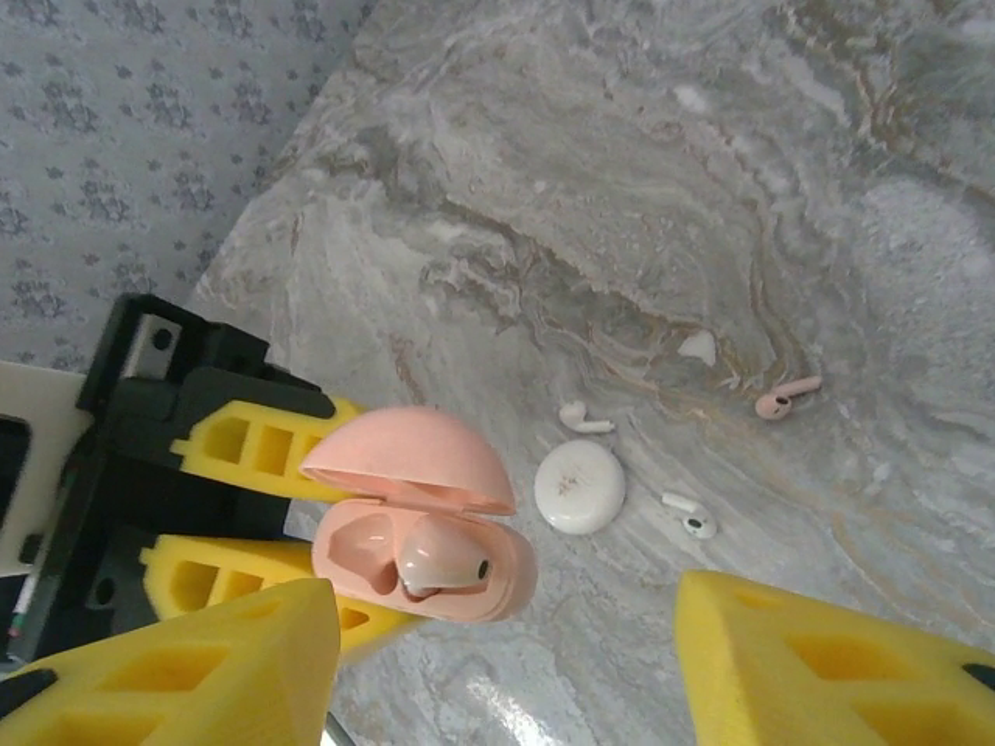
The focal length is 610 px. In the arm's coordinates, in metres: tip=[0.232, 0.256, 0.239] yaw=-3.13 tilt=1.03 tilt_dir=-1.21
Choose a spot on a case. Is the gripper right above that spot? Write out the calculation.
Case: at (417, 451)
Going straight down, the gripper lands at: (762, 661)
Gap right in the picture ≈ -0.019 m
Gap up in the picture ≈ 0.028 m
Picture right, in the arm's axes = (cos(yaw), sin(yaw)) = (cos(-3.13), sin(-3.13)) = (-1.000, -0.012)
Picture up, in the arm's axes = (-sin(yaw), cos(yaw)) = (0.012, -1.000)
Move = gap right * picture right + gap up * picture up = -0.019 * (-1.000, -0.012) + 0.028 * (0.012, -1.000) = (0.019, -0.028) m
Target = tip + move = (0.232, 0.256) + (0.019, -0.028) = (0.251, 0.228) m
Distance to move = sqrt(0.019^2 + (-0.028)^2) = 0.034 m
Lined up (within 0.02 m)? 0.034 >= 0.02, so no
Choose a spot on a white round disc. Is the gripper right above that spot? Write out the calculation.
White round disc: at (580, 485)
Going straight down, the gripper lands at: (762, 661)
Gap right in the picture ≈ -0.068 m
Gap up in the picture ≈ 0.085 m
Picture right, in the arm's axes = (cos(yaw), sin(yaw)) = (cos(-3.13), sin(-3.13)) = (-1.000, -0.012)
Picture up, in the arm's axes = (-sin(yaw), cos(yaw)) = (0.012, -1.000)
Move = gap right * picture right + gap up * picture up = -0.068 * (-1.000, -0.012) + 0.085 * (0.012, -1.000) = (0.069, -0.084) m
Target = tip + move = (0.232, 0.256) + (0.069, -0.084) = (0.301, 0.172) m
Distance to move = sqrt(0.069^2 + (-0.084)^2) = 0.109 m
Lined up (within 0.02 m)? 0.109 >= 0.02, so no
